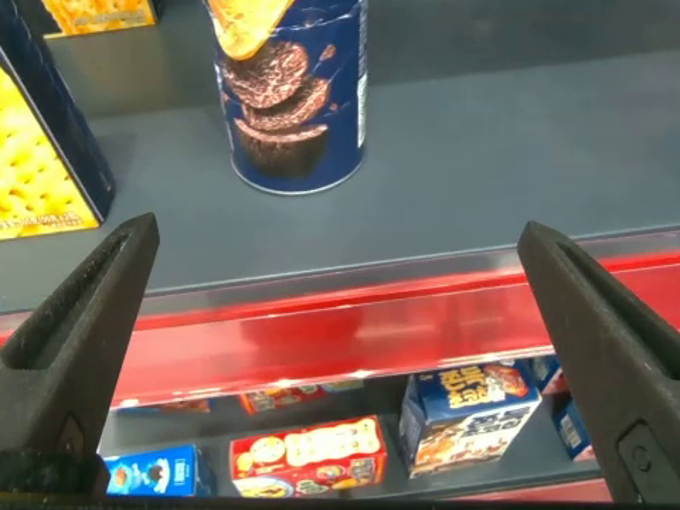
(1) Is the shelf seen at 485,156 at less than 31 cm from the camera?
Solution: yes
(2) Need depth of the spot at pixel 85,165 from the camera. No need to be exact. Answer in a sentence.
Solution: Its depth is about 19 cm.
(3) For this image, is the camera closer to the spot at pixel 378,394 or not, when compared with the spot at pixel 446,408?
Solution: no
(4) Farther one, the spot at pixel 599,330 or the spot at pixel 505,352? Answer in a sentence.
Solution: The spot at pixel 505,352 is more distant.
(5) Would you say the spot at pixel 648,293 is behind the spot at pixel 598,405, depth-wise, from the camera's view?
Solution: yes
(6) Checking: how far is the spot at pixel 378,394 from the shelf seen at 485,156? No need to be exact. Tell me briefly.
Solution: approx 40 cm
(7) Compute the norm of the vector from the spot at pixel 648,293 to the spot at pixel 598,405. No need to be exact. Tell me briefly.
Solution: About 13 cm, straight-line.
